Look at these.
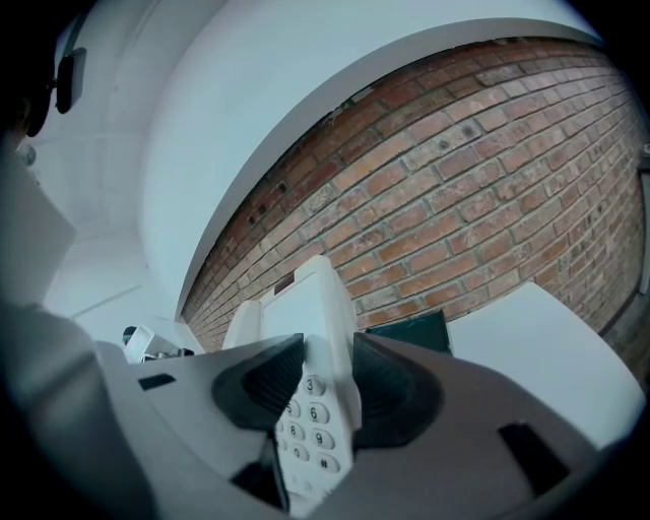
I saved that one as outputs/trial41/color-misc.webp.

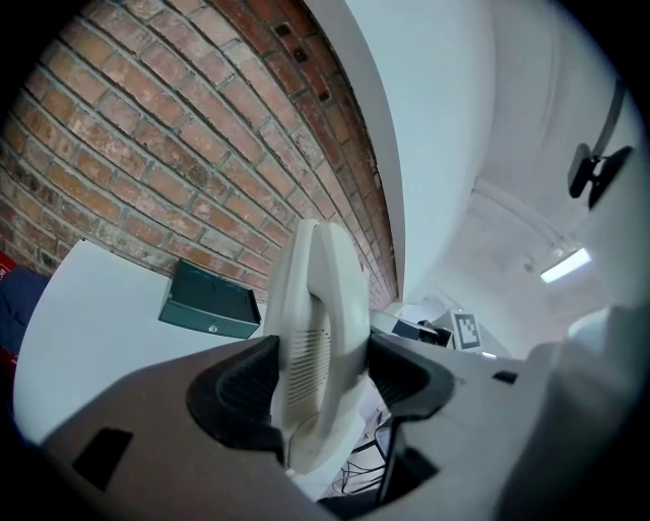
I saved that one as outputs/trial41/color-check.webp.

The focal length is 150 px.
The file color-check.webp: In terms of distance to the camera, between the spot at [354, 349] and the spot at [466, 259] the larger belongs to the spot at [466, 259].
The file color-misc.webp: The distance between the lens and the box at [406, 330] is 38 centimetres.
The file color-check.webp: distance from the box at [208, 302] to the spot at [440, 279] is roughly 354 centimetres
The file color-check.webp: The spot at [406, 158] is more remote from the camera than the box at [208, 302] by 7 centimetres.
